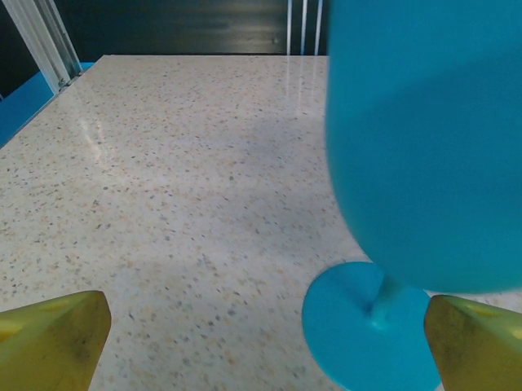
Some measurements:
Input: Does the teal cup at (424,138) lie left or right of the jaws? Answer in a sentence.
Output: In the photo, the teal cup at (424,138) is found to the right of the gripper.
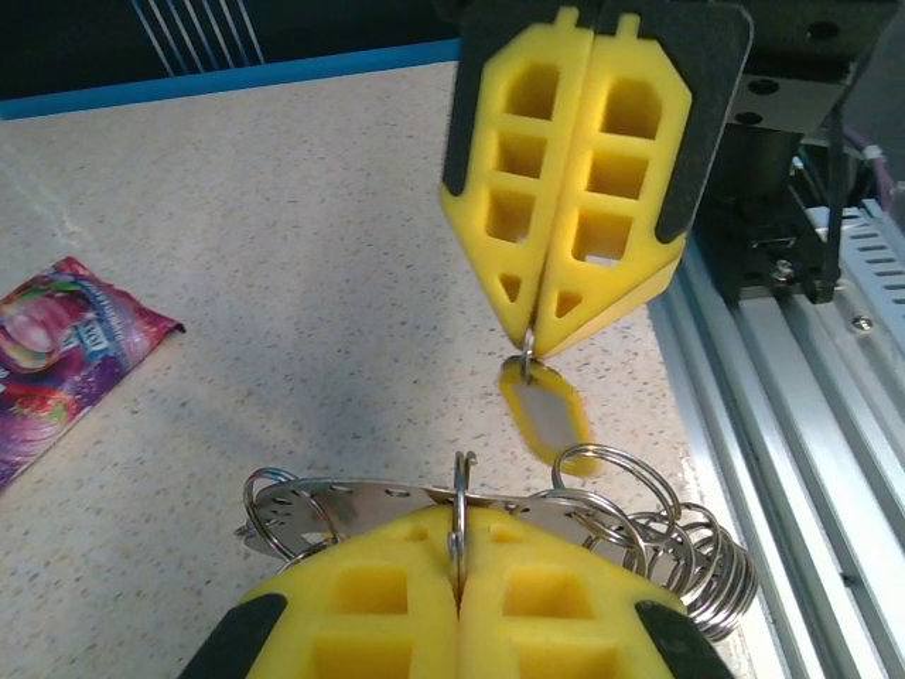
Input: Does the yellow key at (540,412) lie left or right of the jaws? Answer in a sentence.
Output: In the photo, the yellow key at (540,412) is found to the right of the gripper.
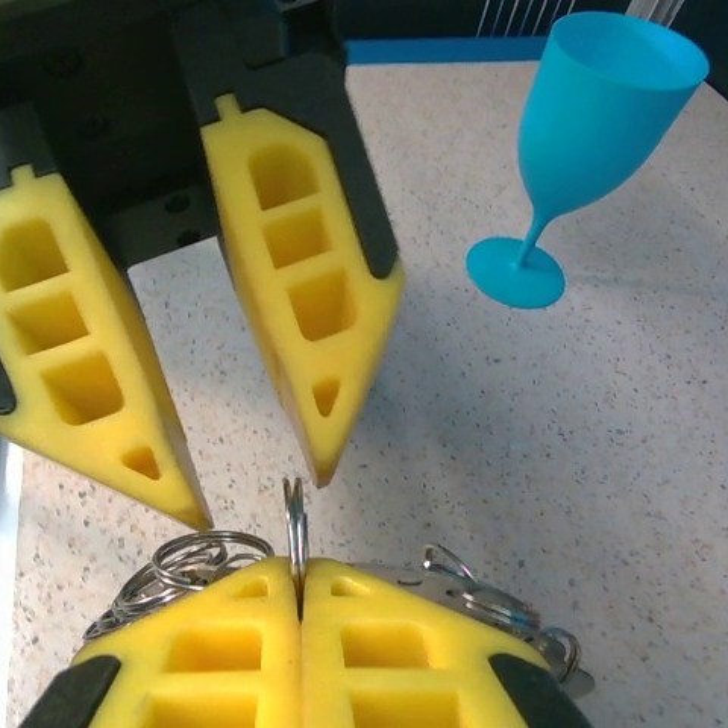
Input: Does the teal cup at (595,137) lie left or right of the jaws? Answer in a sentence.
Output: In the photo, the teal cup at (595,137) is found to the right of the gripper.
